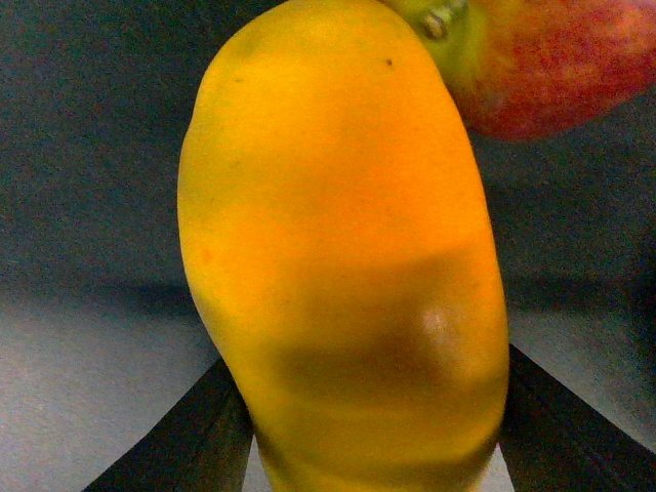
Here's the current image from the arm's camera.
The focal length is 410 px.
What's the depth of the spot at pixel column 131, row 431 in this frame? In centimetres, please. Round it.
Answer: 13 cm
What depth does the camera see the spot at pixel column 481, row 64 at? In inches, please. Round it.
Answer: 3 in
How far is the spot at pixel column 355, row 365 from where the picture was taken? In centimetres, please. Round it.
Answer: 6 cm
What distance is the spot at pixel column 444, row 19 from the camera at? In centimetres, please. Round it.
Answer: 7 cm
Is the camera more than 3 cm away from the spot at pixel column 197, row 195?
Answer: yes
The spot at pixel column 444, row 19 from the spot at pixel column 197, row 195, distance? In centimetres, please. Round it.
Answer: 5 cm
